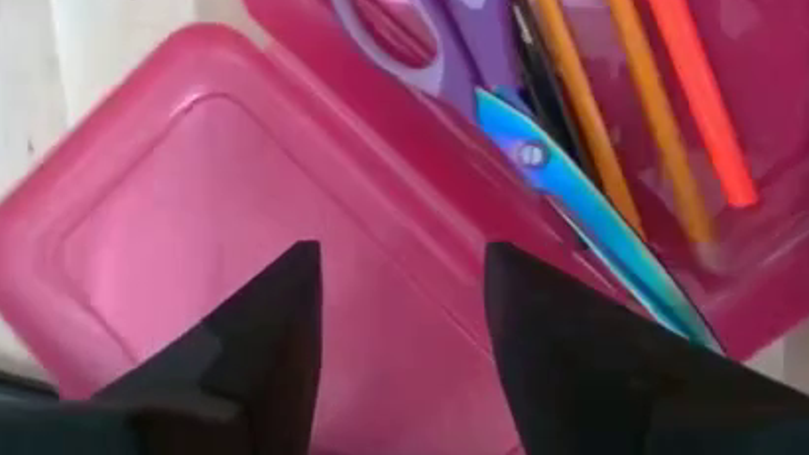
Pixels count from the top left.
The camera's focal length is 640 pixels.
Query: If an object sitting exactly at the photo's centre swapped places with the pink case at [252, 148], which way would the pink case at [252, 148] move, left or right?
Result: right
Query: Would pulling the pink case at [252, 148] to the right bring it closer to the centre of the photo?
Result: yes
